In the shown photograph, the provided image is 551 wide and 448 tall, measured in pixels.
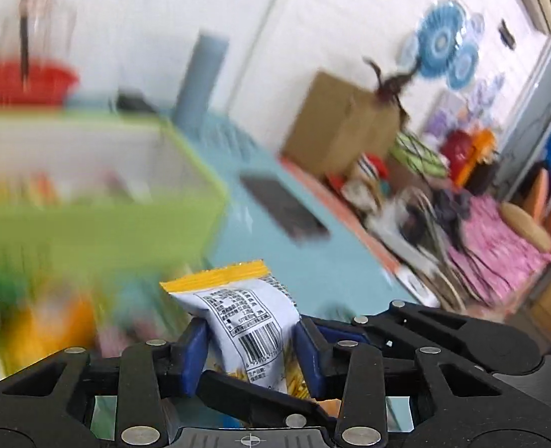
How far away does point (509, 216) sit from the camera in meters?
1.762

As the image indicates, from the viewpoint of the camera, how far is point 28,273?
0.246m

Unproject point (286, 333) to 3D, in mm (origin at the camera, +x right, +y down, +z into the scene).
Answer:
(5, 43, 143)

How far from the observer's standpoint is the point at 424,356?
0.091m

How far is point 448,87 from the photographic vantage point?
1.307 m

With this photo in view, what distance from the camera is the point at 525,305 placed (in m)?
2.272

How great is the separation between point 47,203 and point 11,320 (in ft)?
0.277

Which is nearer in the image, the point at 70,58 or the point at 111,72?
the point at 70,58

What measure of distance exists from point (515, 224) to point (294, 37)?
1.583 m

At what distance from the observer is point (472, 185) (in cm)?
179.5

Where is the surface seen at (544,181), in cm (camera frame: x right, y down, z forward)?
(207.7, -34.9, 233.8)

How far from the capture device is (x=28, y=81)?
1.579 feet

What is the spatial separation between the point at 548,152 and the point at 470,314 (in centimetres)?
262.6

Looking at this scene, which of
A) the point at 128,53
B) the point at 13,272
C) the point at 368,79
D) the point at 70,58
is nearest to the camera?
the point at 13,272

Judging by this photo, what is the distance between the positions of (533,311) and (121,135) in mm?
2866

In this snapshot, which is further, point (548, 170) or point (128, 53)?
point (548, 170)

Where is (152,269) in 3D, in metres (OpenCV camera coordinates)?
(-0.112, 0.041, 0.327)

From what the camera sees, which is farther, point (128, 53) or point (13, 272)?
point (128, 53)

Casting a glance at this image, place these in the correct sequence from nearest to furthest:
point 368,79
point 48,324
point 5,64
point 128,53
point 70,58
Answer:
point 48,324
point 5,64
point 70,58
point 128,53
point 368,79

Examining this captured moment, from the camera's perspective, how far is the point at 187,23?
26.11 inches

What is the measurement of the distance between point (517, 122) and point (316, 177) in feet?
5.626

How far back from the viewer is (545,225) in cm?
269.1

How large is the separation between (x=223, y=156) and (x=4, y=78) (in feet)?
1.331
